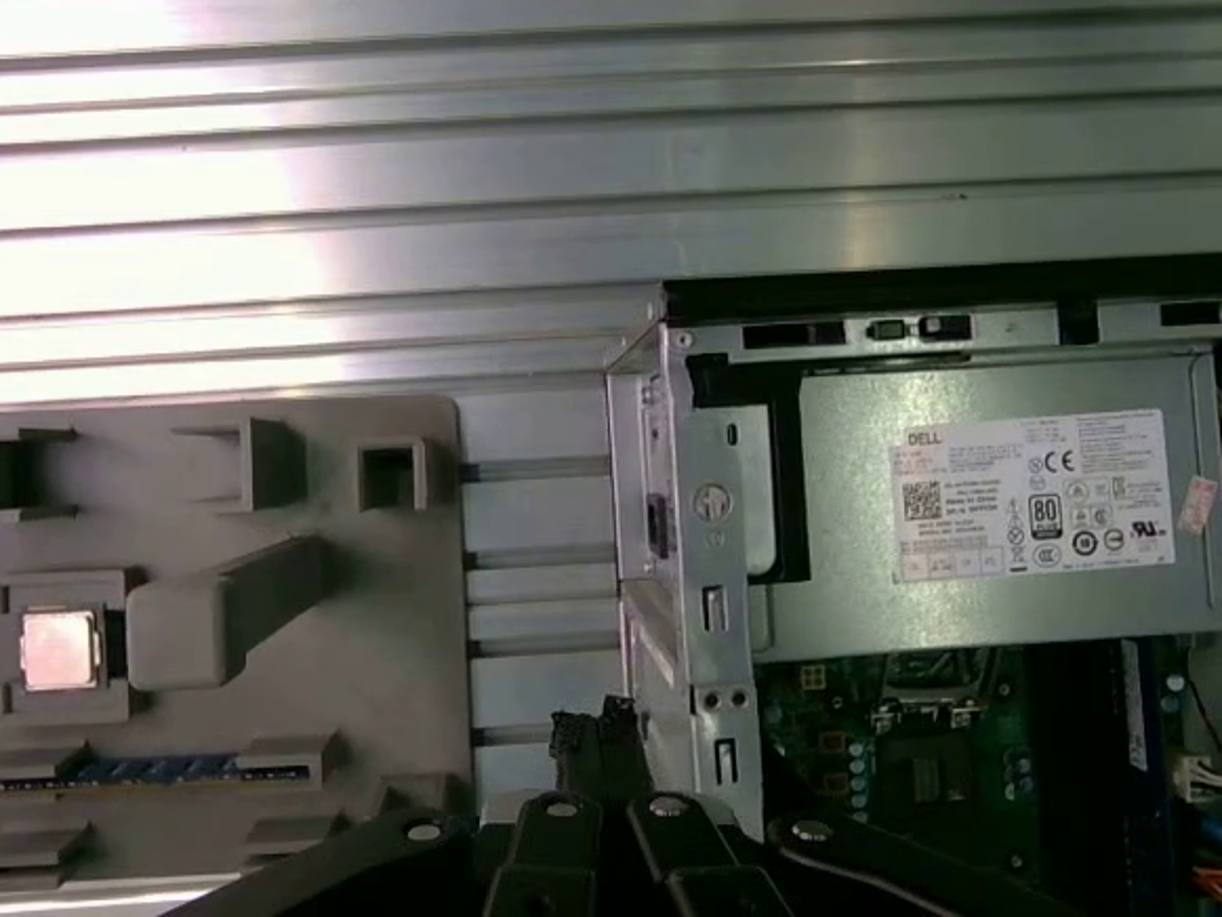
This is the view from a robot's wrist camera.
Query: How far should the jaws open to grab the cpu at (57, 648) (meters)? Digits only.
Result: 0.034
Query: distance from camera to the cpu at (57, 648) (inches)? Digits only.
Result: 13.9
